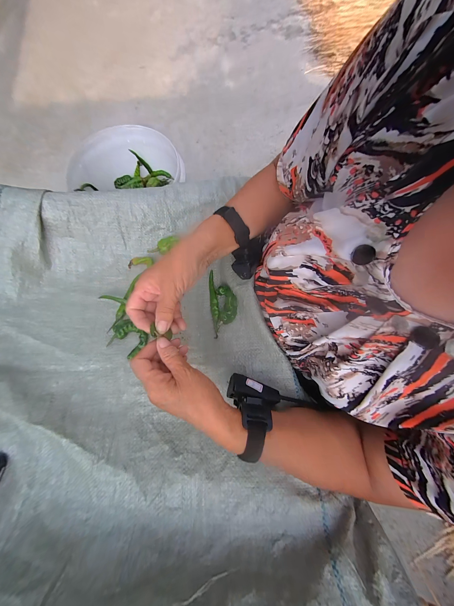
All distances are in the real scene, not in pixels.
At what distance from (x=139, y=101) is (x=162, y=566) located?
166.7cm

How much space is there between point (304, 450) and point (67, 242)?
0.489m

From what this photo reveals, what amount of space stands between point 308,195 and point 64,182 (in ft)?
4.392

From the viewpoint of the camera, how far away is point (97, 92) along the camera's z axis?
129.6 centimetres

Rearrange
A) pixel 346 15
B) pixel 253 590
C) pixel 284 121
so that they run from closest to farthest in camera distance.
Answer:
pixel 253 590 → pixel 284 121 → pixel 346 15

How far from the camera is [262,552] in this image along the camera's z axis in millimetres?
256

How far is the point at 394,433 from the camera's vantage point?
0.239 m

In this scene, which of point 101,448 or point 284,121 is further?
point 284,121

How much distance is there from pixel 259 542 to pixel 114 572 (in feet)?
0.565

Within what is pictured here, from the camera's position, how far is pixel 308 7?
1569 millimetres

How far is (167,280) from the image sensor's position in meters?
0.268

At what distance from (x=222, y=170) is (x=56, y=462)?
1.146m

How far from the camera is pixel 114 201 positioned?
0.386 m

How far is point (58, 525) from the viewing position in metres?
0.284

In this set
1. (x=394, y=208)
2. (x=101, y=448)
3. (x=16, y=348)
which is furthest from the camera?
(x=16, y=348)

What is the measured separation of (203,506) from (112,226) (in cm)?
45.9

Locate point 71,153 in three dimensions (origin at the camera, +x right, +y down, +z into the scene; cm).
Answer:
(-82.1, -79.1, 115.8)

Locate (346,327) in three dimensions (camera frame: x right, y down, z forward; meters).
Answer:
(0.117, 0.024, 0.214)

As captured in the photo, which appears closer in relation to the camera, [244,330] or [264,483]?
[264,483]

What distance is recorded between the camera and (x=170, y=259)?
27.1 centimetres

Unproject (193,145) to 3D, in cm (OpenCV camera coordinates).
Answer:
(-17.3, -81.1, 112.8)

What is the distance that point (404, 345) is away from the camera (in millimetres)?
180
